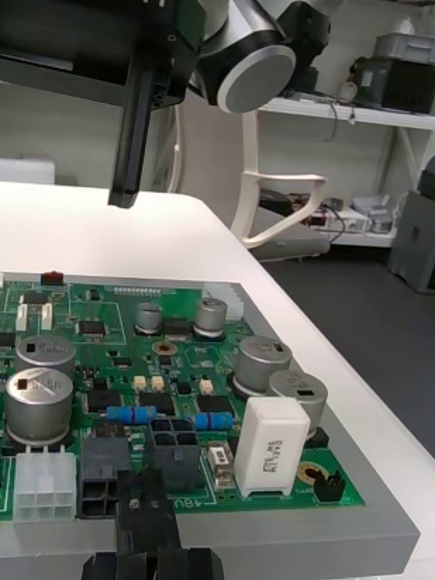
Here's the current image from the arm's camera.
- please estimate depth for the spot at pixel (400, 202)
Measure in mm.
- 3829mm
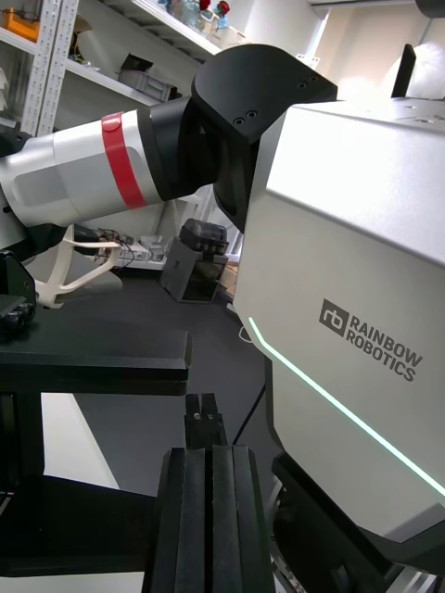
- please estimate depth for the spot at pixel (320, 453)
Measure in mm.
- 265mm
